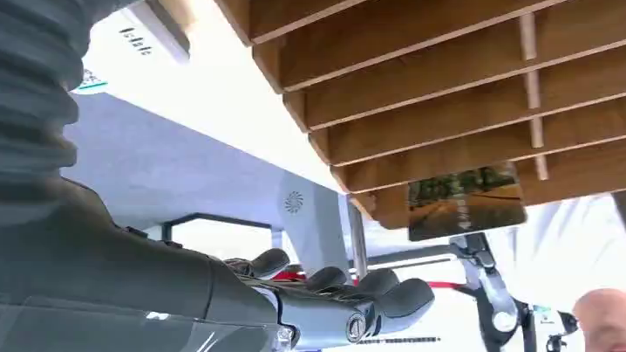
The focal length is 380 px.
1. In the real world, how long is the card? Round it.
Around 2 inches long.
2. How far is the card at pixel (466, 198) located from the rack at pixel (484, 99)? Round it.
I get 2 inches.
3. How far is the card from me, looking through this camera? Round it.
7 inches or so.
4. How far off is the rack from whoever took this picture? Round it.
Depth: 7 inches.
